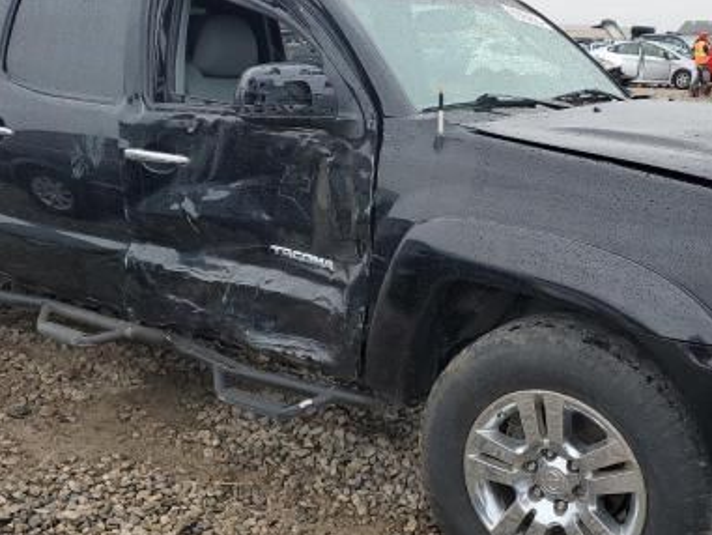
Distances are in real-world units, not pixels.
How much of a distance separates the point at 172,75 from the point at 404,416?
1.66 m

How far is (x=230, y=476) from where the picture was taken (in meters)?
3.43

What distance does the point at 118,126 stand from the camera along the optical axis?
3368mm

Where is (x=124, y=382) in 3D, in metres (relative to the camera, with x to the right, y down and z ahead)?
(-1.06, 0.53, 4.24)

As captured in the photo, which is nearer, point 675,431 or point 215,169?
point 675,431

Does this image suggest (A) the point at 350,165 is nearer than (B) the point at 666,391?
No

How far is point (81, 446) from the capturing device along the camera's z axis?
12.0 ft

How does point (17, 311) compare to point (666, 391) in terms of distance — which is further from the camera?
point (17, 311)

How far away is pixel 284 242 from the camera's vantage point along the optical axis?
2.96 metres

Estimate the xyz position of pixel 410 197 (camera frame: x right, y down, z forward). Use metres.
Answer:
(0.16, -0.20, 2.66)

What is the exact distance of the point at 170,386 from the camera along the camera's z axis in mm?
4187

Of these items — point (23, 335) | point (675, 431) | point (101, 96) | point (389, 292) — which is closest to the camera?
point (675, 431)

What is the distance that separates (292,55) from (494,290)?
53.3 inches

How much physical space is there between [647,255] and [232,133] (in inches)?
56.7

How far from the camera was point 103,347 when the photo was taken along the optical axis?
461 centimetres

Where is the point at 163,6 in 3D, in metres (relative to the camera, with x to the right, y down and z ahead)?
(-0.70, -0.95, 3.38)

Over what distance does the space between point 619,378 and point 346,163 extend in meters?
1.06

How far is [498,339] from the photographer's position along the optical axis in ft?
8.22

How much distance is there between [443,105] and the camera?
9.37 ft

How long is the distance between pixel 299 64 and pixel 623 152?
1064 millimetres

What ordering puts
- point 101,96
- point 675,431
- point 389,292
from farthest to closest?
1. point 101,96
2. point 389,292
3. point 675,431

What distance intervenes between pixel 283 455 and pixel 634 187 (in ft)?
6.13

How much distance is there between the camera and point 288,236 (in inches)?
116
